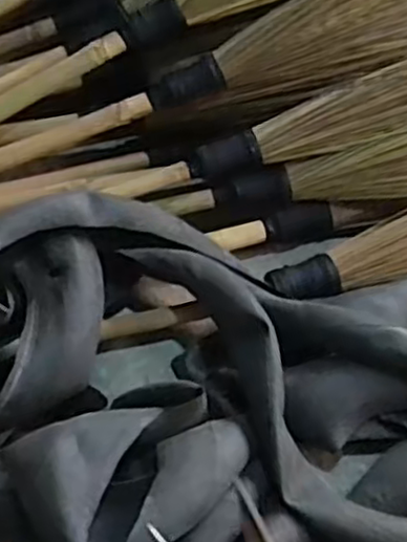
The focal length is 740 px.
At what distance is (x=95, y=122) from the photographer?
1.186 m

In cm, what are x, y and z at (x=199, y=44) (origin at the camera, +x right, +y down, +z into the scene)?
(-0.6, -36.8, 118.7)

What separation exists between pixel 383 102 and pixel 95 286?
1.705ft

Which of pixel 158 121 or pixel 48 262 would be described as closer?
pixel 48 262

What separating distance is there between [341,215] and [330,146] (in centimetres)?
11.1

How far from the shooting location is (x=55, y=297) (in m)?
0.917

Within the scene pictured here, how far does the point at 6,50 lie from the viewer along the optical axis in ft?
4.462

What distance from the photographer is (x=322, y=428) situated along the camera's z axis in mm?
878

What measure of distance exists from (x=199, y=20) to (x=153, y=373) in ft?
1.886

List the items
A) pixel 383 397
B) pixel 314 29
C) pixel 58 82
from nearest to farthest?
pixel 383 397
pixel 314 29
pixel 58 82

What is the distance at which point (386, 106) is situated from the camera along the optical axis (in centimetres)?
111.1

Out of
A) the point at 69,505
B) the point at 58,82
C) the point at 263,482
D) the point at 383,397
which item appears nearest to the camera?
the point at 69,505

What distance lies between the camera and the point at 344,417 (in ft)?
2.893

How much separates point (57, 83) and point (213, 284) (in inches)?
20.02

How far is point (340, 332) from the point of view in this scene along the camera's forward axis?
0.895 metres

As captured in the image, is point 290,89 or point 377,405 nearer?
point 377,405

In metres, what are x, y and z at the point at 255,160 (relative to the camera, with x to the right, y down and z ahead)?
(0.078, -0.166, 1.105)

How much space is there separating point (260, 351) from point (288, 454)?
0.384 feet

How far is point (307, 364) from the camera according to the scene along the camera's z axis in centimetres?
89.6

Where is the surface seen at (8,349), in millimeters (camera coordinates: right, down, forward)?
(-235, 94, 903)

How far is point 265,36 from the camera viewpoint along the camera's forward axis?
1104 mm
